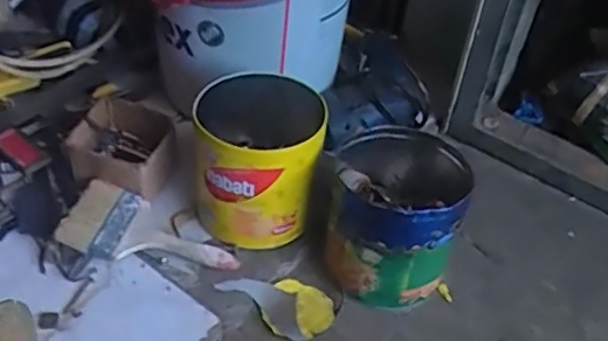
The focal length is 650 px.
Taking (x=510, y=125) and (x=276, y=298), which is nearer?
(x=276, y=298)

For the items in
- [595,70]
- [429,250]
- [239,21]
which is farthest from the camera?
[595,70]

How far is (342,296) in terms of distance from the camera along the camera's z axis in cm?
75.0

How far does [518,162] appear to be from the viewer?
3.158ft

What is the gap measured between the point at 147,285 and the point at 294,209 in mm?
185

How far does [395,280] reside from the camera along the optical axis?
0.71 m

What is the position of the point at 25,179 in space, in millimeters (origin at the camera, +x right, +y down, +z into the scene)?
(-342, 11, 796)

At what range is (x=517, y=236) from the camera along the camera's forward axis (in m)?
0.84

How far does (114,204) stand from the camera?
74.8 centimetres

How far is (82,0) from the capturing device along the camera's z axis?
3.251 feet

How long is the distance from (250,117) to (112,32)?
33.9 centimetres

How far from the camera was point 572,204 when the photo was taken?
90.0cm

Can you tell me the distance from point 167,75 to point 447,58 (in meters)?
0.50

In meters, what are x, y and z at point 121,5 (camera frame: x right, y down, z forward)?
(-0.280, -0.253, 0.991)

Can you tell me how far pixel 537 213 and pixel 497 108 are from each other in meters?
0.21

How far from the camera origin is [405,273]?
0.70 m

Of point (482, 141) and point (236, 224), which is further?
point (482, 141)

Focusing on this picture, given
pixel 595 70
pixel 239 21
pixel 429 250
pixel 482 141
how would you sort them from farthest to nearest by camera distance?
1. pixel 482 141
2. pixel 595 70
3. pixel 239 21
4. pixel 429 250

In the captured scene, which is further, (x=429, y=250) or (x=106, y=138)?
(x=106, y=138)

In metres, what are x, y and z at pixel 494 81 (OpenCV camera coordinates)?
(0.282, -0.133, 0.963)

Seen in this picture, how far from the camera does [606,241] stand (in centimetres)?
85.0

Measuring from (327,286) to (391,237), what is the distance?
0.14 meters

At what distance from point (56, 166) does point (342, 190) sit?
0.35 m
